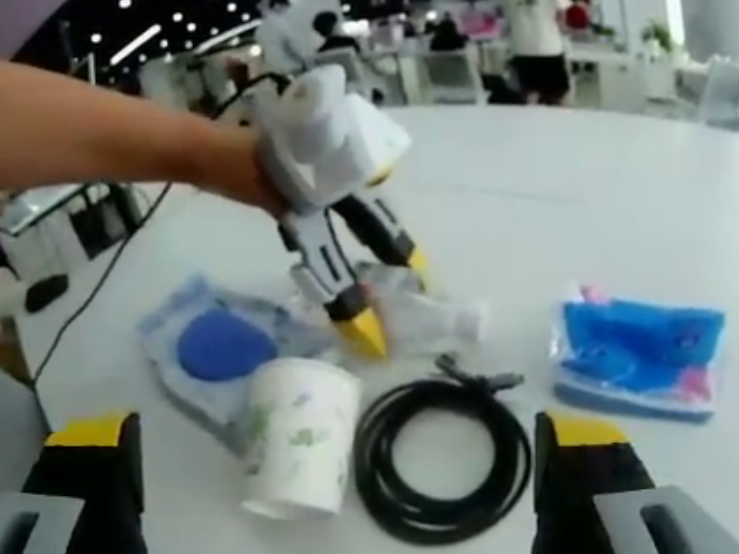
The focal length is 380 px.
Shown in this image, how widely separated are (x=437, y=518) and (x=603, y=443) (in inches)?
5.18

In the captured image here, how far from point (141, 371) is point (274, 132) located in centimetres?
26.9

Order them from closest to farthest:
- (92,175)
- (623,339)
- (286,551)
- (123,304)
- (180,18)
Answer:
(286,551), (92,175), (623,339), (123,304), (180,18)

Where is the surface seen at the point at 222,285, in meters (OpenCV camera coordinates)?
(-0.174, 0.011, 0.431)

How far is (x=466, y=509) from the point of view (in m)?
0.18

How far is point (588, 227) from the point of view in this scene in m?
0.39

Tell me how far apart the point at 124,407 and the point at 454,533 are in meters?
0.29

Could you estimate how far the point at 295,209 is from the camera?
236 mm

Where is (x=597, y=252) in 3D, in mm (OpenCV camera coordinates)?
(241, -21, 350)

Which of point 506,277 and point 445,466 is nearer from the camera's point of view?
point 445,466

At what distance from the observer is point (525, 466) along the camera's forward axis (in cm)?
19.5

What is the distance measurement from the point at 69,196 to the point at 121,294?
0.32m

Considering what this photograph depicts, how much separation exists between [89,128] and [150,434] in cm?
23.3

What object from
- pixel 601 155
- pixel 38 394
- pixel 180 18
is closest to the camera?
pixel 38 394

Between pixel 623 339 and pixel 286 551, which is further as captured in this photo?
pixel 623 339

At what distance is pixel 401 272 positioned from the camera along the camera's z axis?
0.30 meters

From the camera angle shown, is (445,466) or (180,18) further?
(180,18)

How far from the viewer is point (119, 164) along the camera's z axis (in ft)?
0.68

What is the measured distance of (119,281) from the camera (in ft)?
1.60

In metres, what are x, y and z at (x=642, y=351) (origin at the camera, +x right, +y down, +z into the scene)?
(0.195, 0.056, 0.217)

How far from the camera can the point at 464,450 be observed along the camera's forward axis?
0.708 ft

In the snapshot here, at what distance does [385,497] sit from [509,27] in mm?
2848

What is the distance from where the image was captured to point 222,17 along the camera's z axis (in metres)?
4.27
